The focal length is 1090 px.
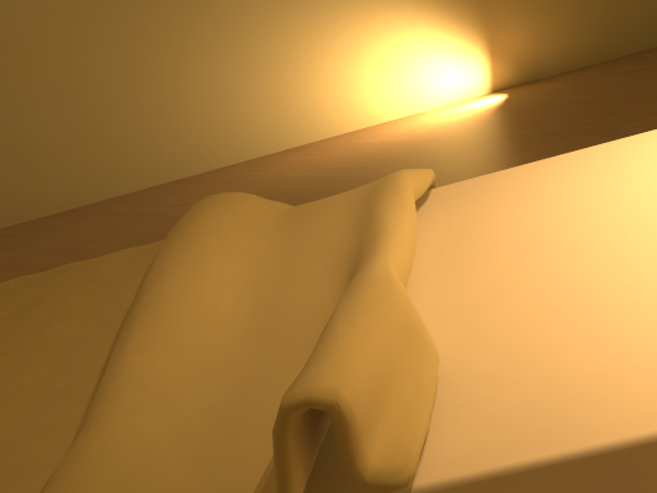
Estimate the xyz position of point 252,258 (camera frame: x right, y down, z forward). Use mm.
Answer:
(-120, 18, 1722)

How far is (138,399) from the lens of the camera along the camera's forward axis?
1192mm

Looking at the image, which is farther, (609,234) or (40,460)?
(609,234)

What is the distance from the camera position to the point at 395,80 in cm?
476

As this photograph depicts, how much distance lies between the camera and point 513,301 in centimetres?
138

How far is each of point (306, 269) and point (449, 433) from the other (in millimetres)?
566

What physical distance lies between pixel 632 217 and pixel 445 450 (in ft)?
2.01

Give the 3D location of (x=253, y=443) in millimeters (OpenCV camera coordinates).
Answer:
(-76, 198, 1121)

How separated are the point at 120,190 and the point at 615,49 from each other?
7.49 feet

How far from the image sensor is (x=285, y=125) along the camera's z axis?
4845 millimetres

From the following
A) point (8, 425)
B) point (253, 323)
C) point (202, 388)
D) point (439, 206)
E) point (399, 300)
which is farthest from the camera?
point (439, 206)

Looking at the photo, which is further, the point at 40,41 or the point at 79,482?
the point at 40,41

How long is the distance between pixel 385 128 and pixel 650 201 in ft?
10.3

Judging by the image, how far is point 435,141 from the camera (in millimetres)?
4164

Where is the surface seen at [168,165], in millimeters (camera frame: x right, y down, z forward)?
(-728, -367, 4933)

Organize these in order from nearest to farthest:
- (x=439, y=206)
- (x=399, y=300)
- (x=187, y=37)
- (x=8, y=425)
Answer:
(x=399, y=300) → (x=8, y=425) → (x=439, y=206) → (x=187, y=37)

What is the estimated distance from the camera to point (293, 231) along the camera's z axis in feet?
6.08

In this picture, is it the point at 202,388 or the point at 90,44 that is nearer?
the point at 202,388

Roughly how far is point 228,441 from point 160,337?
0.24 meters

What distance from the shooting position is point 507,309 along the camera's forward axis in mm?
1358

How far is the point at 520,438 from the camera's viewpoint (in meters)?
1.05

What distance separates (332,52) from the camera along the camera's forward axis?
15.5ft

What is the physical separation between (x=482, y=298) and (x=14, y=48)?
152 inches
